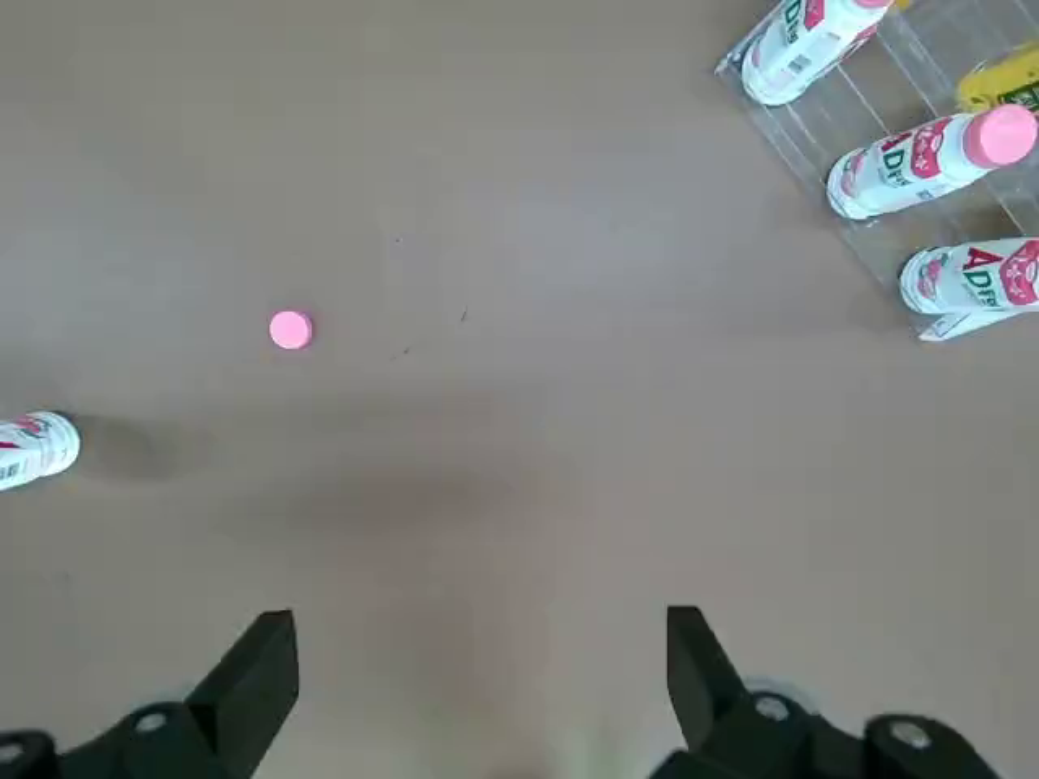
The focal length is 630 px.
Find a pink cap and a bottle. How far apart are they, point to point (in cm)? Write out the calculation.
Pink cap: pixel (289, 333), depth: about 63.1 cm
Bottle: pixel (33, 450), depth: about 59.1 cm
Offset across the image: about 25.6 cm
Depth offset = 63.1 - 59.1 = 4.0 cm
Total distance = sqrt(offset across the image^2 + depth offset^2) = sqrt(25.6^2 + 4.0^2) = 25.9 cm
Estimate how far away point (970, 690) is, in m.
0.69
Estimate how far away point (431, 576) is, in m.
0.68
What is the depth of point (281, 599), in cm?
68.4
